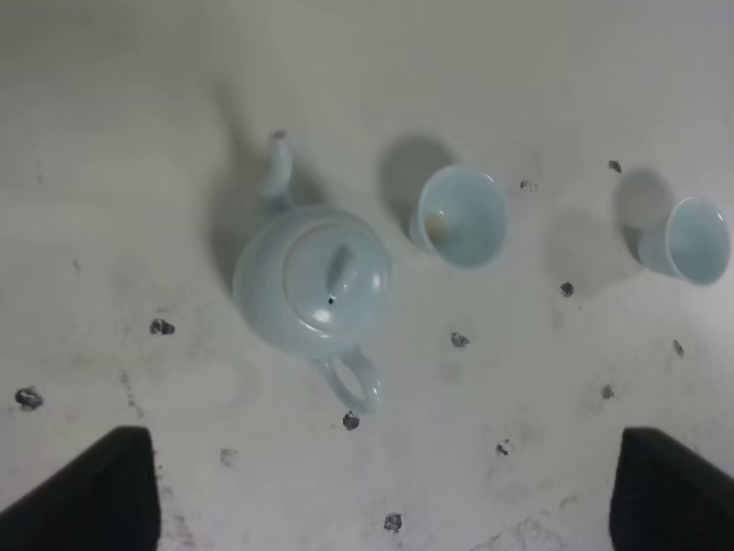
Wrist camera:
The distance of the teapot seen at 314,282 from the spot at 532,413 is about 20 centimetres.
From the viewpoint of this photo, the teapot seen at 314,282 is 29 centimetres away.
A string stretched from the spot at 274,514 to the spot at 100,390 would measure 11 centimetres.
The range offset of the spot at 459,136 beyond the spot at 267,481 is 6 centimetres.
